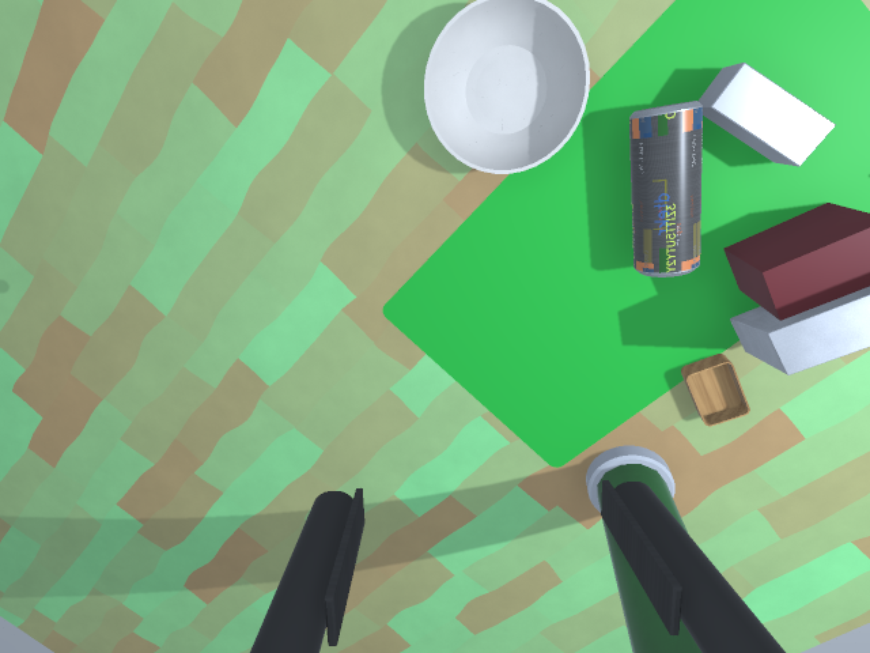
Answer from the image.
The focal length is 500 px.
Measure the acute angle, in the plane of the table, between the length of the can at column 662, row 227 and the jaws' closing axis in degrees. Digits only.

82

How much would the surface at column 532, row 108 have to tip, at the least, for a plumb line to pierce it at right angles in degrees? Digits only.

3

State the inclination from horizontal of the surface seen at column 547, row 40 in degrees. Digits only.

48

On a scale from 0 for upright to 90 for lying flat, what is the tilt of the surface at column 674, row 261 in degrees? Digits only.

90

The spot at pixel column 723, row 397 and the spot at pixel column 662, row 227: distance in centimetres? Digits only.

21

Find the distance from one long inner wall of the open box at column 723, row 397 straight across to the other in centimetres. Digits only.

4

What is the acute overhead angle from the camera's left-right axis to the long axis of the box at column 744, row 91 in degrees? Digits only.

30

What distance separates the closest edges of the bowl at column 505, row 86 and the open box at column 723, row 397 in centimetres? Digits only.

25

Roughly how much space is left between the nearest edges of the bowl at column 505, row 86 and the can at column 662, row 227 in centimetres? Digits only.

4

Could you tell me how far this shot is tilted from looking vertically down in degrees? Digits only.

24

